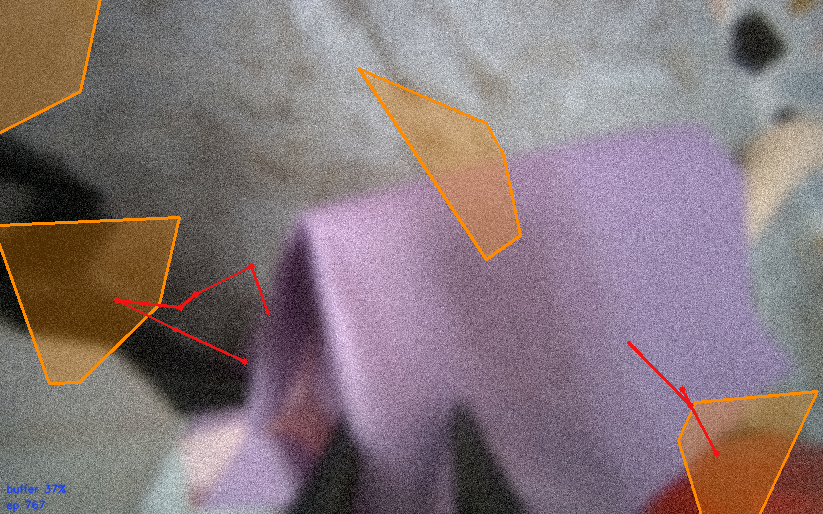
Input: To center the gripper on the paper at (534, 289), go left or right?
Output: right
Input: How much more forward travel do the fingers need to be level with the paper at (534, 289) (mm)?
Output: About 25 millimetres along the axis.
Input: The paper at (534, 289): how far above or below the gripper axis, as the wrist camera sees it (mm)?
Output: Move 30 millimetres up.
